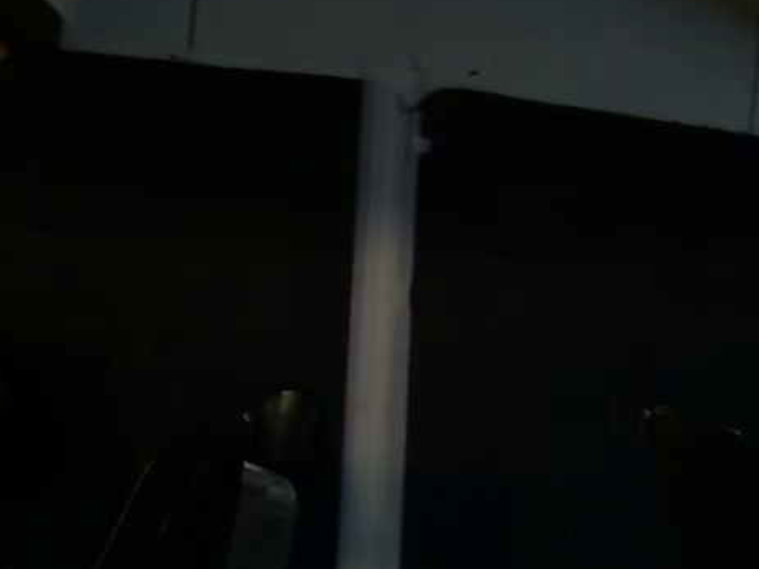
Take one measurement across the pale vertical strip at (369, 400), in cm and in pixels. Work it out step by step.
True size ≈ 6.4 cm
Edge pixels: (344, 399), (406, 403)
Size in pixels = sqrt((406 - 344)^2 + (403 - 399)^2) = 62 px
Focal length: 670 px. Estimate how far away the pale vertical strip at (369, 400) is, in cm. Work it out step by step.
Depth = focal length * true size / size in pixels = 670 * 6.4 / 62 = 69.2 cm
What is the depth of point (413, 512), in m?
0.69
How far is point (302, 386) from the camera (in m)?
0.68
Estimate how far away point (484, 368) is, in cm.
68.9
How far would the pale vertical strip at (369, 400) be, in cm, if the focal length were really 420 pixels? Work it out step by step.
Depth = focal length * true size / size in pixels = 420 * 6.4 / 62 = 43.4 cm
